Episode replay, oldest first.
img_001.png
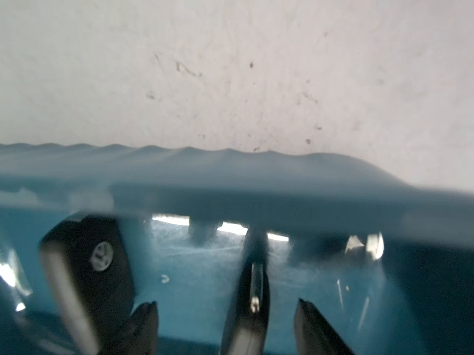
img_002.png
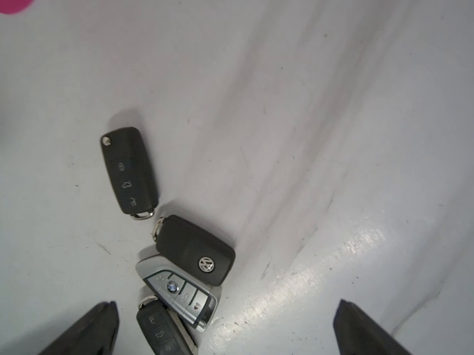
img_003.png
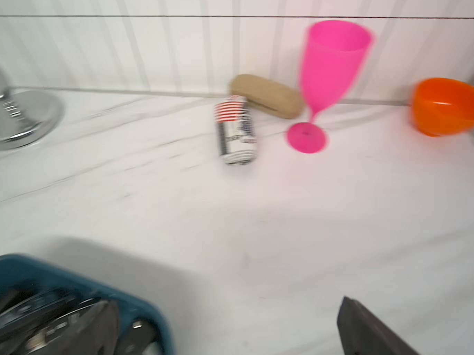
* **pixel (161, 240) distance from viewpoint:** 328 millimetres
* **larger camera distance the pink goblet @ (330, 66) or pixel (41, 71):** Pixel (41, 71)
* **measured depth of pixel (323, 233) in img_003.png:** 338 millimetres
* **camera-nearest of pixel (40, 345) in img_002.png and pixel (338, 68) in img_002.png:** Pixel (338, 68) in img_002.png
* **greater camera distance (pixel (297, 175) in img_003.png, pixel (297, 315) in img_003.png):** Pixel (297, 175) in img_003.png
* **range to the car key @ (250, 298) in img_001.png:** 90 millimetres
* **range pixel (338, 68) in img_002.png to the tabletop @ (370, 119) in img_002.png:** 38 millimetres
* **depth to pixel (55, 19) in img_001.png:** 90 millimetres
